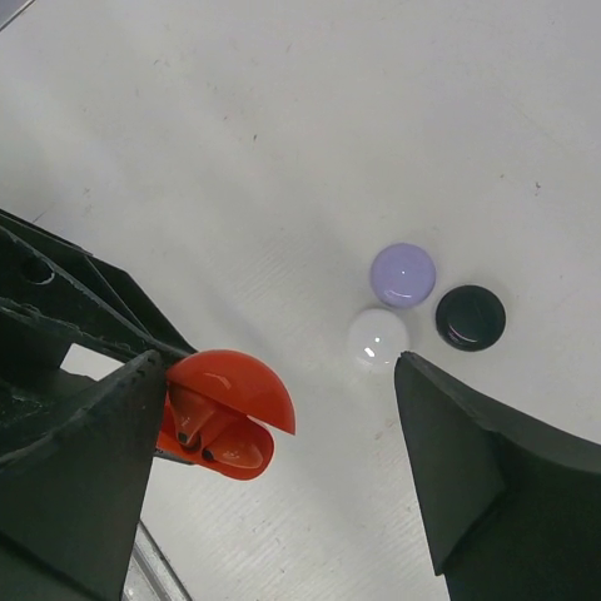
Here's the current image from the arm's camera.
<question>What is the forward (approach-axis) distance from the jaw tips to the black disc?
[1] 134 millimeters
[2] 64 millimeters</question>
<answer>1</answer>
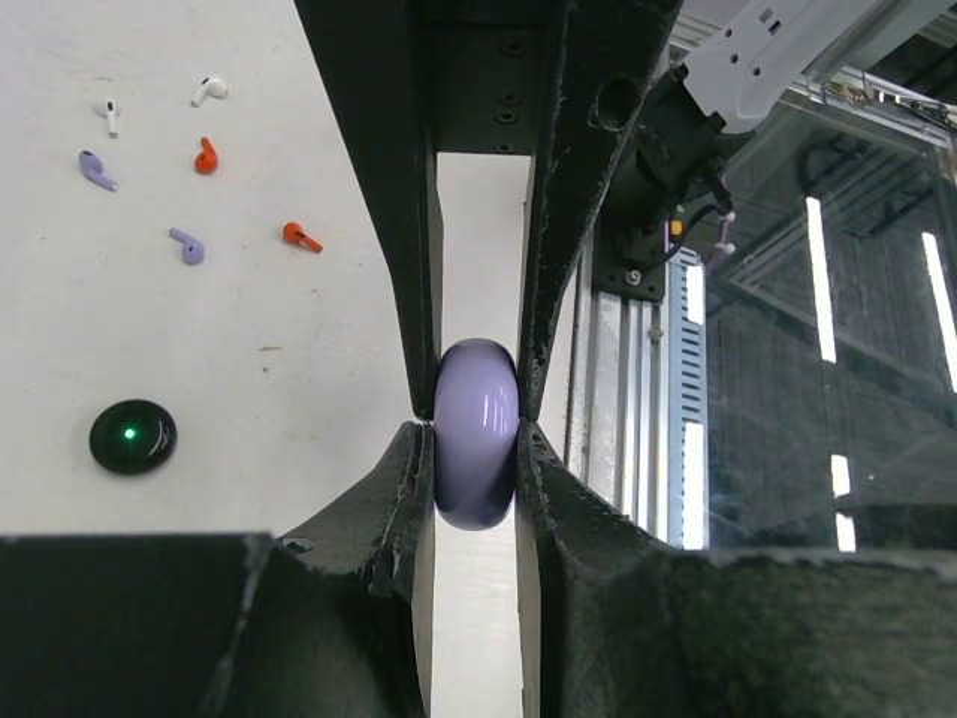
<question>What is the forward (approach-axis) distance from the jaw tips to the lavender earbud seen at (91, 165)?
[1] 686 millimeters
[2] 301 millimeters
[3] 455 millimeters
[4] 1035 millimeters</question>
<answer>2</answer>
